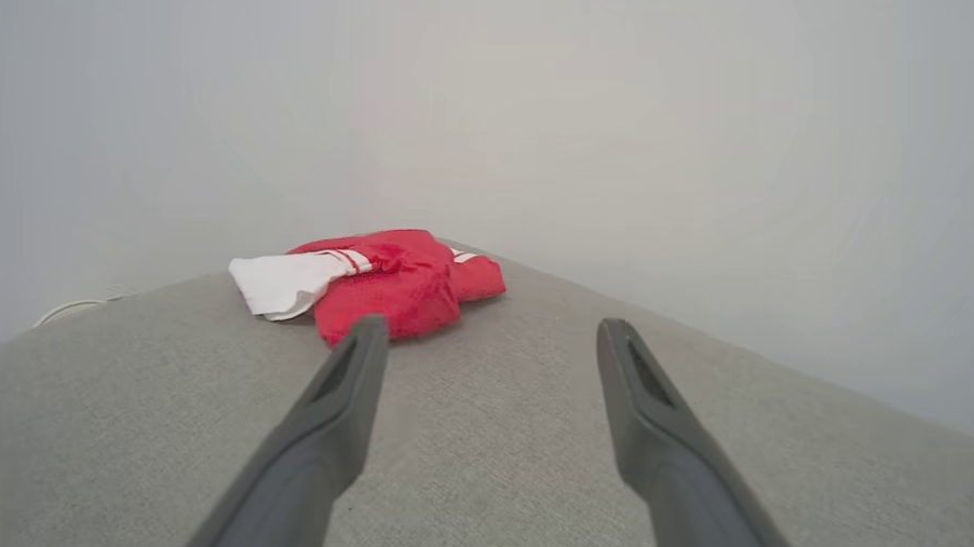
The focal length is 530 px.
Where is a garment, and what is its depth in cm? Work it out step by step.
Position in the image: (388, 274)
Edges: (249, 304), (499, 269)
Size in pixels = √((499 - 249)² + (304 - 269)²) = 252 px
Actual size ≈ 21.2 cm
Distance from the camera = focal length · actual size / size in pixels = 530 · 21.2 / 252 = 44.6 cm
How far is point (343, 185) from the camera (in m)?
1.09
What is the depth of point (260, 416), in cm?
33.2
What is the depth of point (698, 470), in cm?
7.2
